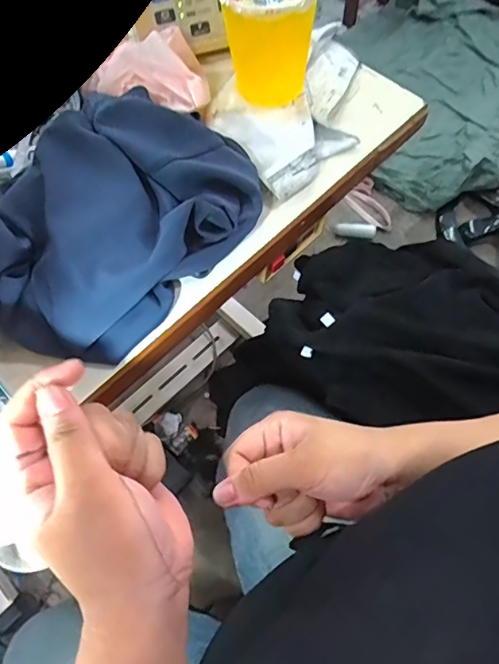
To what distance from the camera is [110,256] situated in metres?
0.449

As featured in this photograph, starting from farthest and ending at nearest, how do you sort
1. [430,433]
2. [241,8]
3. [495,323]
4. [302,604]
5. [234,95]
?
[234,95] → [495,323] → [241,8] → [430,433] → [302,604]

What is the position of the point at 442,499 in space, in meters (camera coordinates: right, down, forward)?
(0.103, 0.089, 0.267)

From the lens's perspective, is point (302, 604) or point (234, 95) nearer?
point (302, 604)

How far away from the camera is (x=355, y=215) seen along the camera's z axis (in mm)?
1454

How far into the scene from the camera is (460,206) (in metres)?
1.404

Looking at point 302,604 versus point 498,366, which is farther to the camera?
point 498,366

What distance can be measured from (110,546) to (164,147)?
0.385 metres

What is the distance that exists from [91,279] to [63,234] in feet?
0.160

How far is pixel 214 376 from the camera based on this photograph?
1.227 meters

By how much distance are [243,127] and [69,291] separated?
0.283 m

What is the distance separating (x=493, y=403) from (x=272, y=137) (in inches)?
14.78

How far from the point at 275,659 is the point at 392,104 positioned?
0.590 m

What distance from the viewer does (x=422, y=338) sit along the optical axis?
524mm

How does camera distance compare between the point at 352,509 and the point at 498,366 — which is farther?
the point at 498,366

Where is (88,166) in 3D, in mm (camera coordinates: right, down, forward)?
(-150, -155, 455)

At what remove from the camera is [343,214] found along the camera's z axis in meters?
1.460

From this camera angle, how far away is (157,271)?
464 mm

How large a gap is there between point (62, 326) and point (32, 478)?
209 millimetres

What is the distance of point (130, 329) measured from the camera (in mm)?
477

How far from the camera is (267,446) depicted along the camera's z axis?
1.173 feet

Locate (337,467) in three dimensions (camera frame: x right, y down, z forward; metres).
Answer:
(0.058, 0.088, 0.329)

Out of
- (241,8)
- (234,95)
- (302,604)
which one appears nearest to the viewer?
(302,604)
